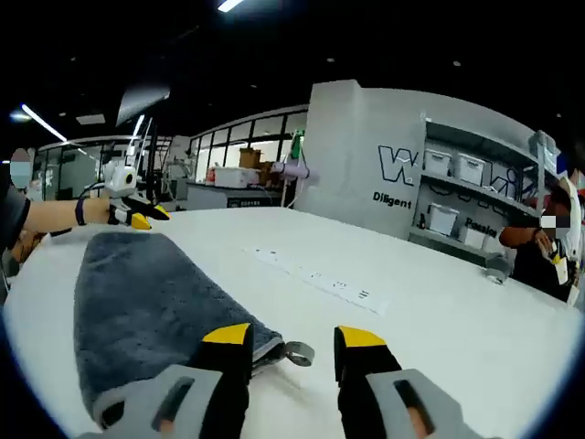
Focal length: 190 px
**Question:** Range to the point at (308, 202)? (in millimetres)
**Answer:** 2764 millimetres

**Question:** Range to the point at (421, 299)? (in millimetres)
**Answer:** 279 millimetres

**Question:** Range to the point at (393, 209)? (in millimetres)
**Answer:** 2298 millimetres

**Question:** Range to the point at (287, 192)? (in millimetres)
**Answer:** 2694 millimetres

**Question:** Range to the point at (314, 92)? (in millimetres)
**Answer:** 2398 millimetres

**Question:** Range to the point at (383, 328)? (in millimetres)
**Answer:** 206 millimetres

